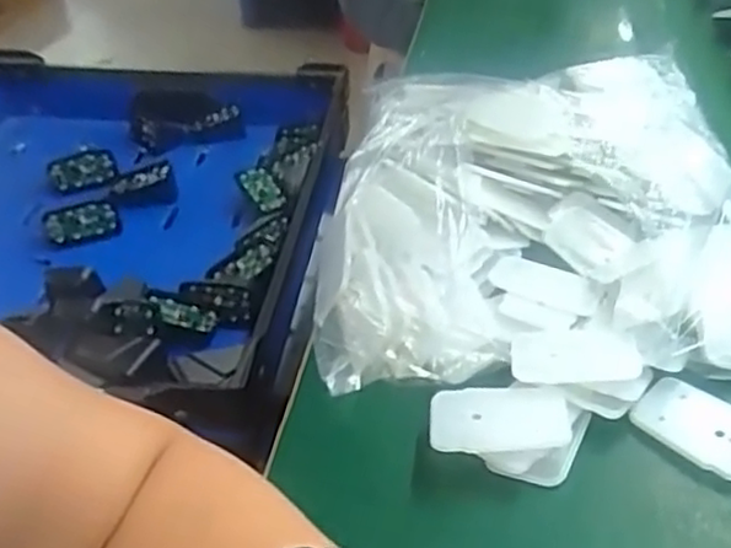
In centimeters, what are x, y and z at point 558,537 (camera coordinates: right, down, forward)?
(9.0, 12.4, 35.5)

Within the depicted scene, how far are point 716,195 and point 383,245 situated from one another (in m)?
0.225

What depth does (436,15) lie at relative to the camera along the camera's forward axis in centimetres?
133.4

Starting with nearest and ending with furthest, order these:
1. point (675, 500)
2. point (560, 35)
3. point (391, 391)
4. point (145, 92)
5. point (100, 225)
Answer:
point (675, 500) < point (391, 391) < point (100, 225) < point (145, 92) < point (560, 35)

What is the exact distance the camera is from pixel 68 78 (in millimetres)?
1059

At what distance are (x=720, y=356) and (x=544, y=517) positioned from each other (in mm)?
133

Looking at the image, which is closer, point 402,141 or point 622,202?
point 622,202

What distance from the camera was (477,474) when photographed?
0.385m

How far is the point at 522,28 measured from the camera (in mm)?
1239

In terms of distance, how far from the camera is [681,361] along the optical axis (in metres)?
0.396

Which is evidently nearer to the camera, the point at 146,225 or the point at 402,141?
the point at 402,141

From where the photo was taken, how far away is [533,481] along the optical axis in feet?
1.229

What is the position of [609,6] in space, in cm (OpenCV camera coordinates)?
(36.3, -40.1, 109.9)

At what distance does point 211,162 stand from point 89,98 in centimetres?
17.2

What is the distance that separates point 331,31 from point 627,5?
1.220m

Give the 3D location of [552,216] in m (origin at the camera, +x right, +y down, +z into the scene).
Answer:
(0.127, -0.039, 0.514)

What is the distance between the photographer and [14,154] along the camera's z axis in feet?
3.468

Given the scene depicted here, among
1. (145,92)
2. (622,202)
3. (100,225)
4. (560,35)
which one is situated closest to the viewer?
(622,202)

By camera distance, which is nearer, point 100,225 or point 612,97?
point 612,97

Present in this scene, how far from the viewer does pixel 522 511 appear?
1.209 ft

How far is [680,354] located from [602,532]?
106 mm

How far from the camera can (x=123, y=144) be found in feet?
3.417
